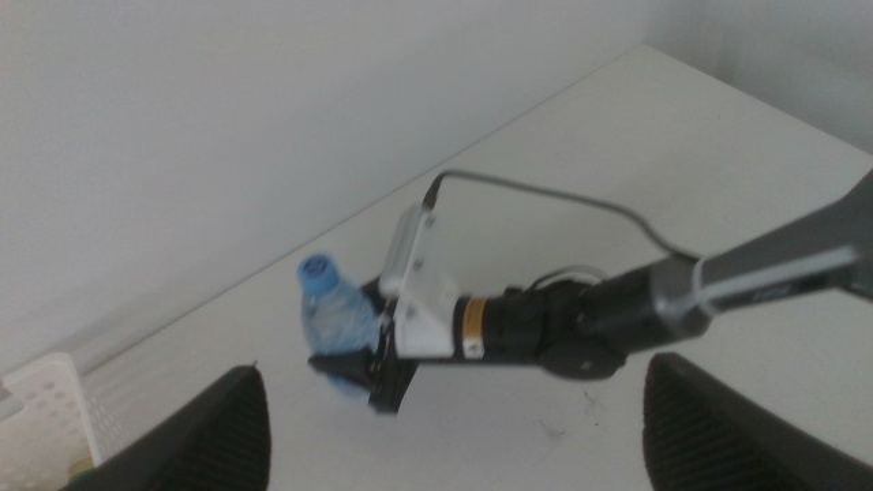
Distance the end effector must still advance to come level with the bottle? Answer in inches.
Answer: Still 12.8 in.
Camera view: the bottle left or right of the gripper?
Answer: I'd say left.
